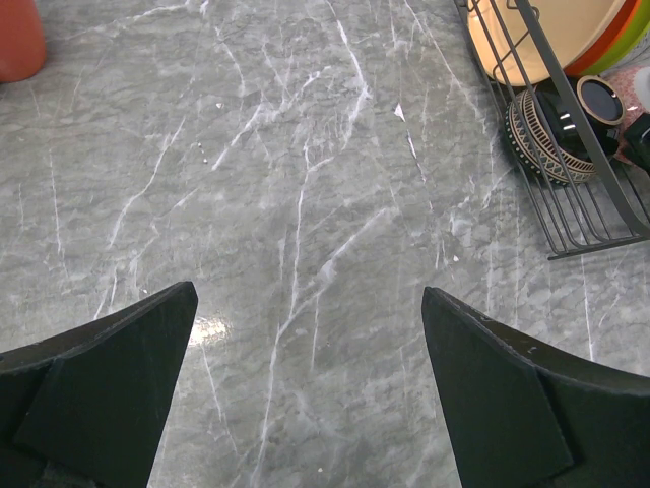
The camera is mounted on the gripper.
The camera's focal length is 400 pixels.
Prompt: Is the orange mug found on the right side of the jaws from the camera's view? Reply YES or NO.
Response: NO.

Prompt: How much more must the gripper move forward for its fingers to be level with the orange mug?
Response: Around 230 mm.

